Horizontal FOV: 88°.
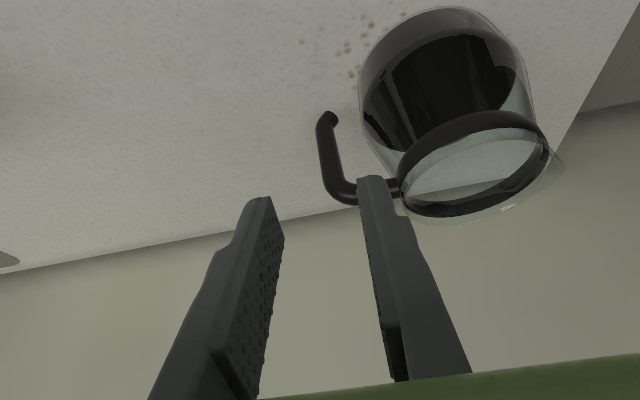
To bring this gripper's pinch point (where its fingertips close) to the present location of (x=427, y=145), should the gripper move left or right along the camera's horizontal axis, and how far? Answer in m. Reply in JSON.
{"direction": "right", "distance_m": 0.068}

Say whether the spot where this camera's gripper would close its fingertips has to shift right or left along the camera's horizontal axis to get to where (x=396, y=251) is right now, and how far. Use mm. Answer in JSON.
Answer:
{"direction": "right", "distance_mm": 20}

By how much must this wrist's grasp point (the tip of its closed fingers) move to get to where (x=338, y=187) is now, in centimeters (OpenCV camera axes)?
(1.4, -0.7, 10.0)

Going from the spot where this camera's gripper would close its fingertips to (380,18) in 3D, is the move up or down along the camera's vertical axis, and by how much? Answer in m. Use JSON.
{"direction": "up", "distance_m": 0.139}

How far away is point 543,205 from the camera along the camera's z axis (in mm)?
425

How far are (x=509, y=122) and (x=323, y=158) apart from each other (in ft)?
0.423

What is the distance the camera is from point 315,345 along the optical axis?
15.39 inches

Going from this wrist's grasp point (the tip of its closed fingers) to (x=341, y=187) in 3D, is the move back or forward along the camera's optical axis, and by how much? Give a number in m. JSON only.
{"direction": "forward", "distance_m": 0.099}

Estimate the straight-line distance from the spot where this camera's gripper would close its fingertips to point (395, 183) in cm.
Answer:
10.7

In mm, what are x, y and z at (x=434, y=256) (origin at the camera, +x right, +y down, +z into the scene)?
(143, 71, 419)

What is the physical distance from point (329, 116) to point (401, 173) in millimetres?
94

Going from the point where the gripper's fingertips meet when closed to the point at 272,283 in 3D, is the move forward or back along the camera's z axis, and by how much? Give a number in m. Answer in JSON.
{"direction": "back", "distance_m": 0.035}

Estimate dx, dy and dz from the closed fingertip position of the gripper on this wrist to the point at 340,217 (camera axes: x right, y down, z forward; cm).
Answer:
(3.0, 2.7, 33.2)

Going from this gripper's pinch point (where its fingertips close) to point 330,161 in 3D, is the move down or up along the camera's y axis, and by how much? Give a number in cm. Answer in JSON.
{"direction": "up", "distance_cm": 2.8}

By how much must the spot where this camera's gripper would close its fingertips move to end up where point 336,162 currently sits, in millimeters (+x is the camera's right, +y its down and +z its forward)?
(13, -27, 115)

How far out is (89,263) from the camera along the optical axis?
0.528 meters

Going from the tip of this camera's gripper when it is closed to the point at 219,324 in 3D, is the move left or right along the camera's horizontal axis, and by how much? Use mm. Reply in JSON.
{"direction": "left", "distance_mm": 23}

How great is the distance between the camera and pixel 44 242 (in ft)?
1.588

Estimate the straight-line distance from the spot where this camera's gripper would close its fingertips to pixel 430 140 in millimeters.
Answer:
100
